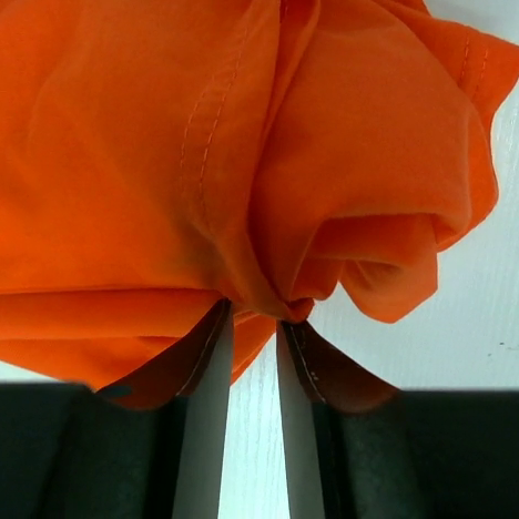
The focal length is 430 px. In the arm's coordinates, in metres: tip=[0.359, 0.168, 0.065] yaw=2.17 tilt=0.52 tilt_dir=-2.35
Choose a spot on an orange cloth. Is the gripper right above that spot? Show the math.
Orange cloth: at (128, 155)
Where the gripper would land: (266, 255)
Error right in the image ≈ -0.037 m
Error up in the image ≈ 0.052 m
Image right, in the arm's axes = (cos(yaw), sin(yaw)) = (cos(2.17), sin(2.17)) = (-0.564, 0.826)
Image up, in the arm's axes = (-sin(yaw), cos(yaw)) = (-0.826, -0.564)
Move = error right × image right + error up × image up = -0.037 × (-0.564, 0.826) + 0.052 × (-0.826, -0.564) = (-0.022, -0.060) m
New position = tip + move = (0.359, 0.168) + (-0.022, -0.060) = (0.337, 0.108) m
Length of the move = √((-0.022)² + (-0.060)²) = 0.064 m
Lined up (within 0.02 m)? 0.064 ≥ 0.02, so no
